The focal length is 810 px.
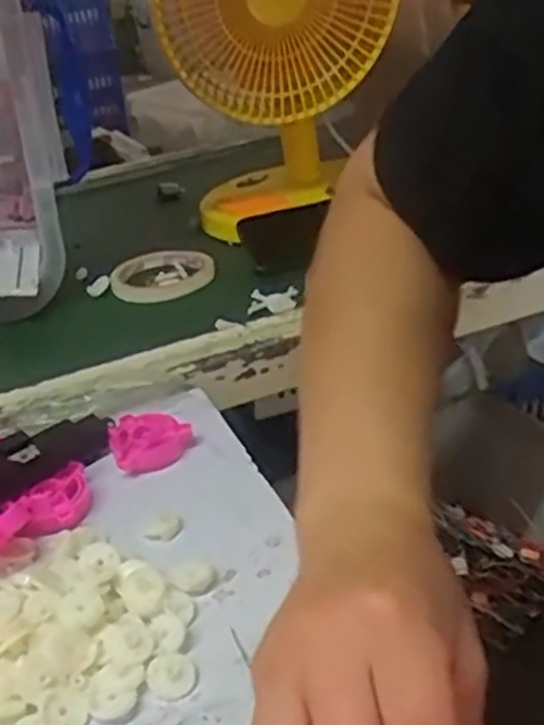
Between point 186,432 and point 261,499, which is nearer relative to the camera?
point 261,499

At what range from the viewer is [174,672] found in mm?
371

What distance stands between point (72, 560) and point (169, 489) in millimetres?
85

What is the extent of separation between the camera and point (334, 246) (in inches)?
17.26

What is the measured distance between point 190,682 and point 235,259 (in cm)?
52.4

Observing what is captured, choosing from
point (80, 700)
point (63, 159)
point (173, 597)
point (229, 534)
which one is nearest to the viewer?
point (80, 700)

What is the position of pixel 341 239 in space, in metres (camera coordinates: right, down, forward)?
(0.035, -0.062, 0.438)

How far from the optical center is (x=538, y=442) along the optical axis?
0.984 metres

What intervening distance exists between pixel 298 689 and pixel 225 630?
152 millimetres

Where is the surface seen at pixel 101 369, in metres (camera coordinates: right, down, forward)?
(-0.131, 0.006, 0.615)

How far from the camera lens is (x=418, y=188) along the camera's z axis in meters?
0.420

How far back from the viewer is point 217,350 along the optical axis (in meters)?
0.627

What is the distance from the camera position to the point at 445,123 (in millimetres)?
406

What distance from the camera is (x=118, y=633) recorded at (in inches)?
15.41

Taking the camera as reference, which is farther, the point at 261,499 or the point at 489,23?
the point at 261,499

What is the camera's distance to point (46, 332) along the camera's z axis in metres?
0.736

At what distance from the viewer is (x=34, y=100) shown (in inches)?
26.62

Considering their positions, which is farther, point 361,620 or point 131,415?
point 131,415

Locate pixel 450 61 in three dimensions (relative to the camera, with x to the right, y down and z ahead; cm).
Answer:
(8.0, -13.5, 39.7)

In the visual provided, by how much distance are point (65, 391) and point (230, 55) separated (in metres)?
0.361

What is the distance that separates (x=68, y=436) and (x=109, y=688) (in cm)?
20.3

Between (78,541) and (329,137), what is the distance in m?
0.615

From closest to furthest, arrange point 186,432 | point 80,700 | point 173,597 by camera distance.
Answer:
point 80,700 → point 173,597 → point 186,432
